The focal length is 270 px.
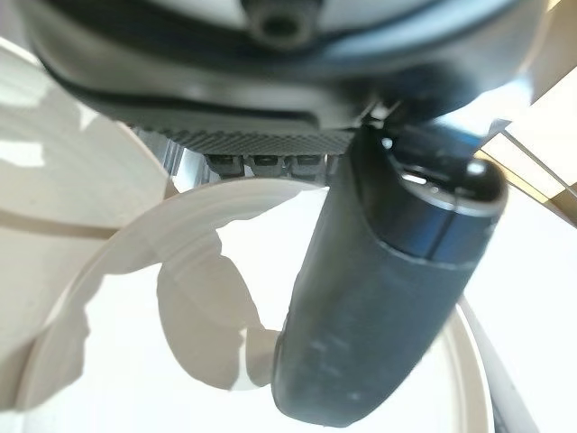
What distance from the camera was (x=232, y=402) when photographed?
11.7 centimetres

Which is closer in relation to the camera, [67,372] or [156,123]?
[156,123]

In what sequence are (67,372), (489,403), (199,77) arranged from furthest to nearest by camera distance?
1. (489,403)
2. (67,372)
3. (199,77)

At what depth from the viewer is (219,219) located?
137 mm

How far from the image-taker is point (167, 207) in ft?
0.412

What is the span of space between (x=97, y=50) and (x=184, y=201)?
8.8 centimetres

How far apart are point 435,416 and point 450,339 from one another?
39 mm

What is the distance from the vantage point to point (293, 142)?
7.5 centimetres

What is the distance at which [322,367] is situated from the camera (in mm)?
67

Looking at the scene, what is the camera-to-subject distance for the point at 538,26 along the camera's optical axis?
0.049 m

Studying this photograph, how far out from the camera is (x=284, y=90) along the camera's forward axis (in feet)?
0.166

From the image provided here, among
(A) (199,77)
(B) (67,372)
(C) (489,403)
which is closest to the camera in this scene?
(A) (199,77)

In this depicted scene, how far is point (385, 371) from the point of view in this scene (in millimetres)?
65

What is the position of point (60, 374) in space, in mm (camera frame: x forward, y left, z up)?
(95, 82, -51)

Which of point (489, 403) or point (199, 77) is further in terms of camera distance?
point (489, 403)

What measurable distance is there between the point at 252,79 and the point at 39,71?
0.128 m

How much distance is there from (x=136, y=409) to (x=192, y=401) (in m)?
0.020

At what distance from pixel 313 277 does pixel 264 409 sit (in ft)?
0.296

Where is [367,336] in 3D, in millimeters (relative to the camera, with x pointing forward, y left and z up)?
(60, -15, -24)

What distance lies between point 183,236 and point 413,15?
121 mm

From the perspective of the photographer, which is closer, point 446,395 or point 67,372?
point 67,372

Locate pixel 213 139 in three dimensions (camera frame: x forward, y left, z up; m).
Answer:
(0.075, 0.024, 0.024)

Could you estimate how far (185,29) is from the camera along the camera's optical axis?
40 millimetres
